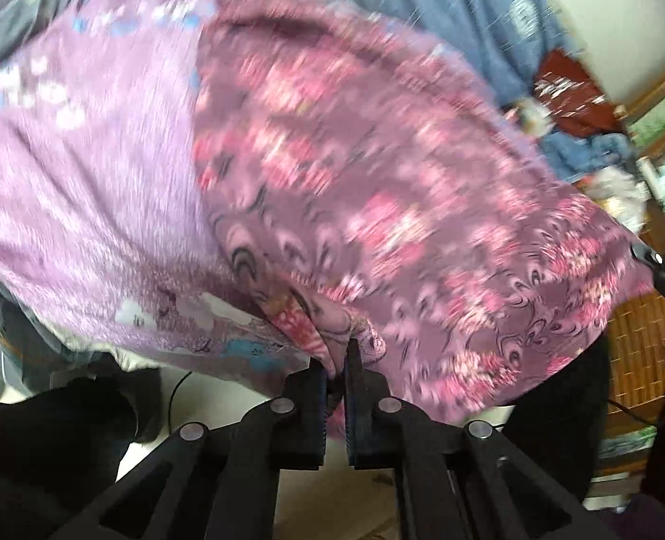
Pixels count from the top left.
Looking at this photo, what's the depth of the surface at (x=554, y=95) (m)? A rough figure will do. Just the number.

0.55

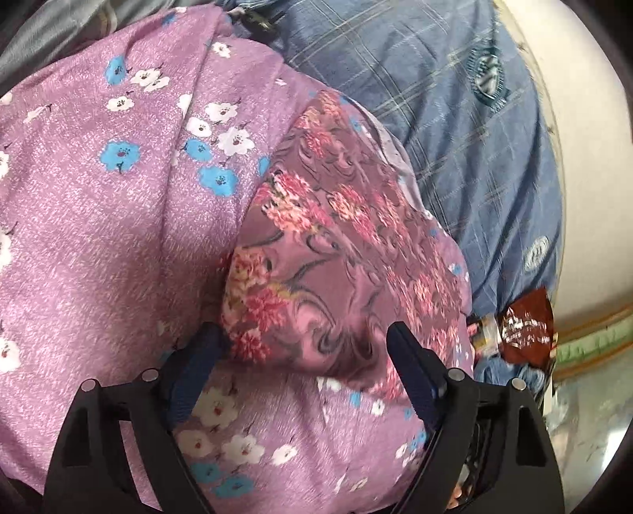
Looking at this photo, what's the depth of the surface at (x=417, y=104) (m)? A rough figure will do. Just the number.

0.31

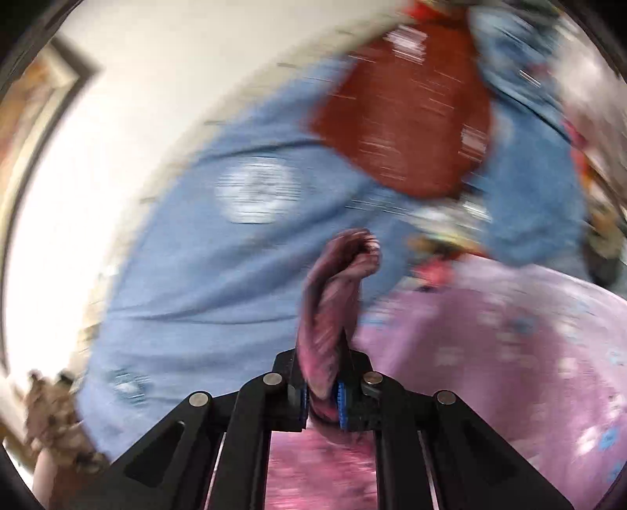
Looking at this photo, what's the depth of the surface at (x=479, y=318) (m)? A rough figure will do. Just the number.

0.27

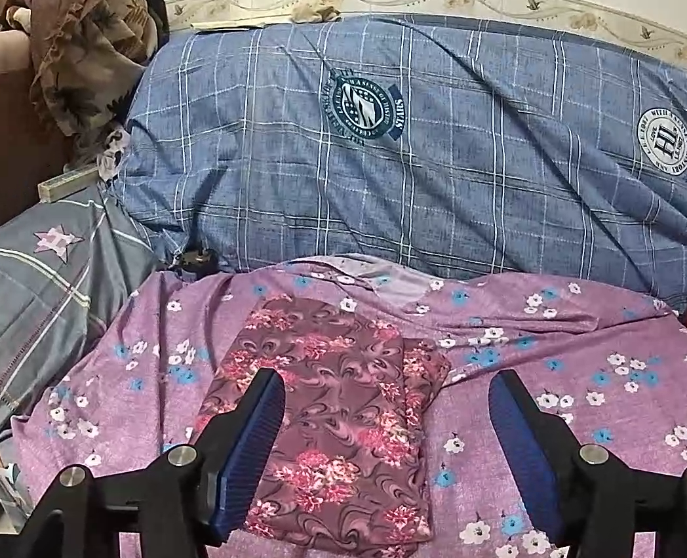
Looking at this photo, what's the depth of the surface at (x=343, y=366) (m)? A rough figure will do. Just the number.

0.41

